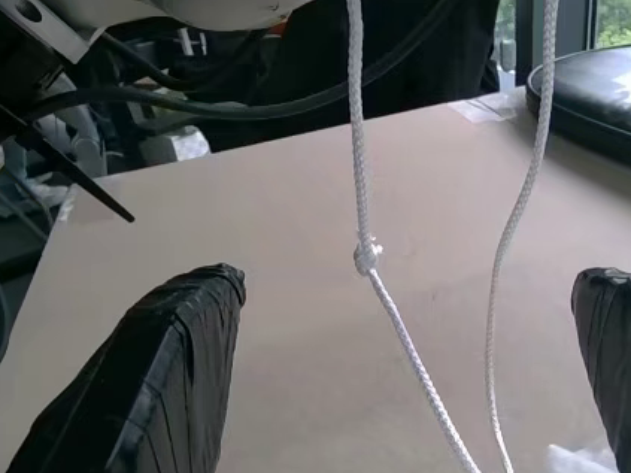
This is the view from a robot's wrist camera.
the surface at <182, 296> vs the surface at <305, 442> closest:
surface at <182, 296>
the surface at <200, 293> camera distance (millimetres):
85
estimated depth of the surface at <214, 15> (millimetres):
177
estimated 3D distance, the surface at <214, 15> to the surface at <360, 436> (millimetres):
163
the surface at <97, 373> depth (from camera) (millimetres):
67
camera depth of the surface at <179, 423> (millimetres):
70
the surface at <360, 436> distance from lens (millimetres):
231
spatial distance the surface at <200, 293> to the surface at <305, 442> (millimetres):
169
